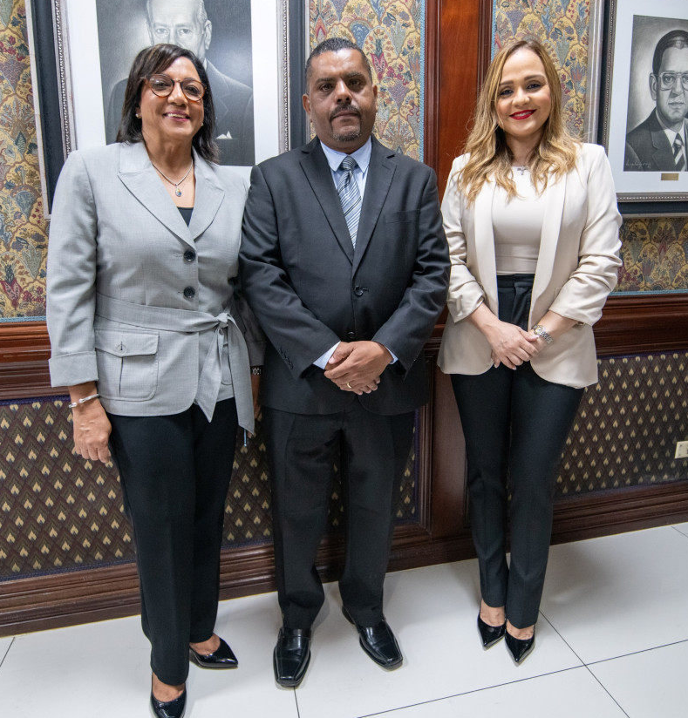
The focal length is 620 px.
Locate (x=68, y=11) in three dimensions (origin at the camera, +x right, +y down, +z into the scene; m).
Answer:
(-0.82, -1.04, 1.84)

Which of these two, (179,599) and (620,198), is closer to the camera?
(179,599)

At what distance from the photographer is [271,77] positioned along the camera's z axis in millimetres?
2048

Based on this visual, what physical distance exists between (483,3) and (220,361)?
159 centimetres

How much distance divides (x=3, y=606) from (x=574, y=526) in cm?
228

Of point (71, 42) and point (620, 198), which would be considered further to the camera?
point (620, 198)

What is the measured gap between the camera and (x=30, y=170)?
1.96 m

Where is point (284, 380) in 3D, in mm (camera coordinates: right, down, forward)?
(-175, 63, 1827)

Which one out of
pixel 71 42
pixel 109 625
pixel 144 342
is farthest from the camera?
pixel 109 625

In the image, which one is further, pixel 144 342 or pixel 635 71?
pixel 635 71

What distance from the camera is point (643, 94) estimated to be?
7.91 feet

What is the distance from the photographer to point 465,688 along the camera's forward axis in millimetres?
1911

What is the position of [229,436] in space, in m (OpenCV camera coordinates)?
(-0.33, 0.22, 1.80)

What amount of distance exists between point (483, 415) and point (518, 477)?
0.74 feet

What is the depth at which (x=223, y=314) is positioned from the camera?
5.61 ft

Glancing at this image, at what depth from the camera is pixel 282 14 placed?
6.63ft

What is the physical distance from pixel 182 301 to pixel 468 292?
86 cm

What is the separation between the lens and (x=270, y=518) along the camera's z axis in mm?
2411

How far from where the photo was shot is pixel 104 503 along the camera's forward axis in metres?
2.19

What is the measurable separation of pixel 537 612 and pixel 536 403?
712 millimetres

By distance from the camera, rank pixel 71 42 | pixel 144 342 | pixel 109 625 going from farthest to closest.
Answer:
pixel 109 625 → pixel 71 42 → pixel 144 342

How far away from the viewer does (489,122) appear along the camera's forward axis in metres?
1.90

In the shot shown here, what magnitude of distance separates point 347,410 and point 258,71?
45.6 inches
